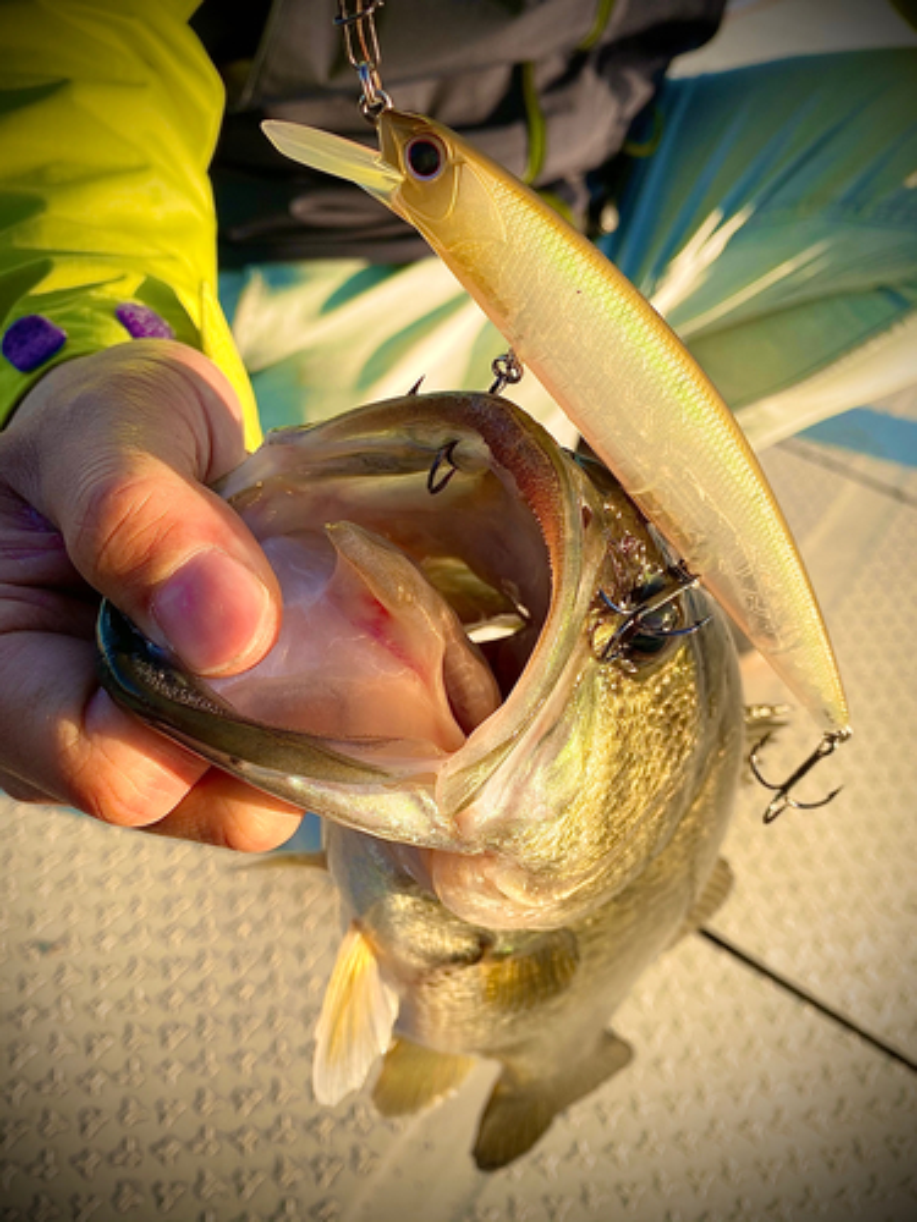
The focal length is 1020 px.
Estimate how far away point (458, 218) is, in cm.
16.2
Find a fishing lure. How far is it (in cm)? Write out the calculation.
Pixel: (607, 380)
Edge pixels: (382, 106), (847, 736)
Span in pixels = sqrt((847 - 382)**2 + (736 - 106)**2) = 783 px
Physical span ~ 13.2 cm
Distance = focal length * physical span / span in pixels = 1020 * 13.2 / 783 = 17.2 cm
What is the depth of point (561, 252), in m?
0.16
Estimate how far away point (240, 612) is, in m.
0.19
